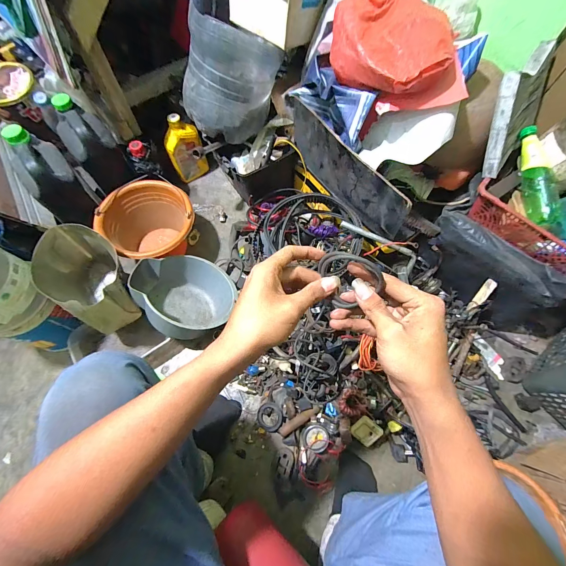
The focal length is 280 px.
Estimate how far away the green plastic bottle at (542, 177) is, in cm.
62.1
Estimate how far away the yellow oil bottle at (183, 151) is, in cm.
94.7
